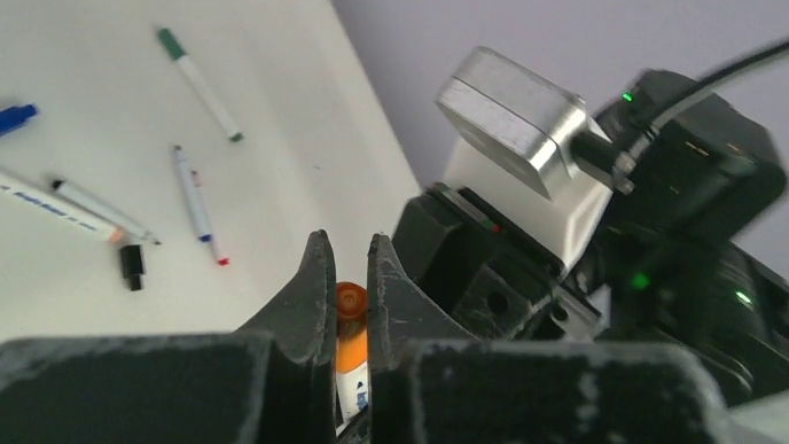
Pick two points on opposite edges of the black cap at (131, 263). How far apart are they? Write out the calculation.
Actual size ≈ 3.4 cm
Edge pixels: (128, 244), (136, 291)
Apparent size = sqrt((136 - 128)^2 + (291 - 244)^2) = 48 px
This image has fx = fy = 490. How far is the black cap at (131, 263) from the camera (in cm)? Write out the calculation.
Distance = focal length * actual size / apparent size = 490 * 3.4 / 48 = 34.7 cm
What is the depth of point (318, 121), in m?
0.57
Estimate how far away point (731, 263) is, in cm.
22.4
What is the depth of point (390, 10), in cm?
70.8
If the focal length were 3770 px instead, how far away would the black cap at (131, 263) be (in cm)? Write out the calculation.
Distance = focal length * actual size / apparent size = 3770 * 3.4 / 48 = 267.0 cm
